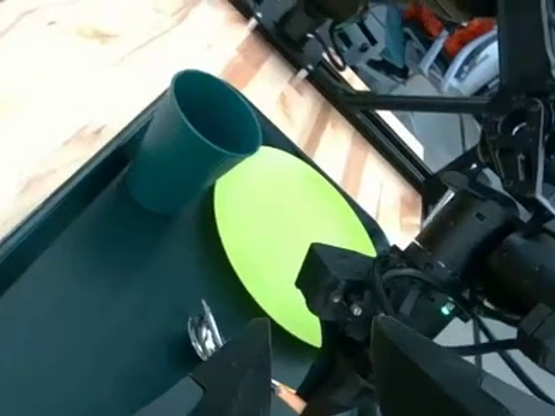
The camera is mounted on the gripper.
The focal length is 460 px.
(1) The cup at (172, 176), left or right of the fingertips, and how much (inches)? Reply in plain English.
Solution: From here, 3.7 inches to the left.
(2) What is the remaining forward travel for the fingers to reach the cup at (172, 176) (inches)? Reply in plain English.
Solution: 10.1 inches in the pointing direction.
